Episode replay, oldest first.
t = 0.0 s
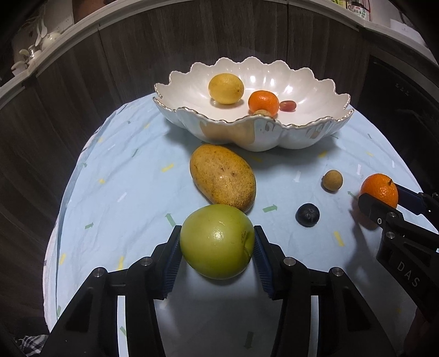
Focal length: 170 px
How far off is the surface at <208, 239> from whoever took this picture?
82 mm
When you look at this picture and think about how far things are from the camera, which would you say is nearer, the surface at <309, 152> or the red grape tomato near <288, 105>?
the surface at <309, 152>
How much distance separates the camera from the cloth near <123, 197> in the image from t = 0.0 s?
161 mm
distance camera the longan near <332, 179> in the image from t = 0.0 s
140 mm
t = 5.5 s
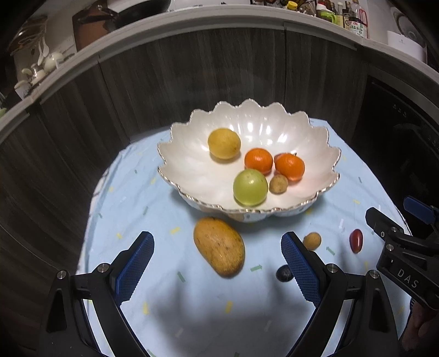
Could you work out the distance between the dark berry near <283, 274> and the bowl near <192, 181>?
184 mm
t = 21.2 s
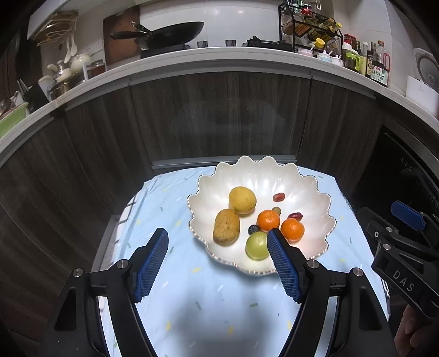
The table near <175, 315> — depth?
204 mm
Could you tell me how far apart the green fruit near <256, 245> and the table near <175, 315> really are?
177 mm
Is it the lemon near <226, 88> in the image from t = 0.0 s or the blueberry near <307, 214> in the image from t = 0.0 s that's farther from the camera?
the lemon
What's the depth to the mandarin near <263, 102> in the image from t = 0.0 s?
202 mm
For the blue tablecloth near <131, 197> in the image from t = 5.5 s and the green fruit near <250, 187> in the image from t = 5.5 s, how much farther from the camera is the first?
58 mm
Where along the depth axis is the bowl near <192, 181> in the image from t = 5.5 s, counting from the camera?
260 mm
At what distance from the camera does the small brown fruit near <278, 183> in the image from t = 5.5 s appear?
224 mm
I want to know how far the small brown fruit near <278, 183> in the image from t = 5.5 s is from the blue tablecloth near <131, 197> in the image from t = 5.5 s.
237 mm
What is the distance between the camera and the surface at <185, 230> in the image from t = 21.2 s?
329 mm
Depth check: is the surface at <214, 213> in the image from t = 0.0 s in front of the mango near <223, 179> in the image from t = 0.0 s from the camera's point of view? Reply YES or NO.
YES
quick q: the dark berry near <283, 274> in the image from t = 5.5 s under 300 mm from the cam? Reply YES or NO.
YES
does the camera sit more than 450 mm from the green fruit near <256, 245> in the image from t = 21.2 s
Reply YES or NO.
NO
